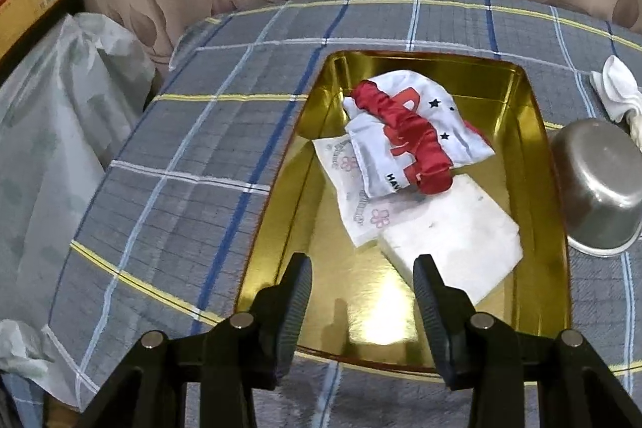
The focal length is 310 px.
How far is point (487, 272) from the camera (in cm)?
16.0
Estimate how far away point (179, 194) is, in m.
0.249
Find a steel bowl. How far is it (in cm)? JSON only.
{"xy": [602, 172], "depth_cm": 17.3}
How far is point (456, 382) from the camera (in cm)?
6.3
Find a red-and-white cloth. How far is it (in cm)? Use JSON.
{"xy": [406, 129], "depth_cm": 19.9}
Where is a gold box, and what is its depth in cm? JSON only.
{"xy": [362, 315], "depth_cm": 18.0}
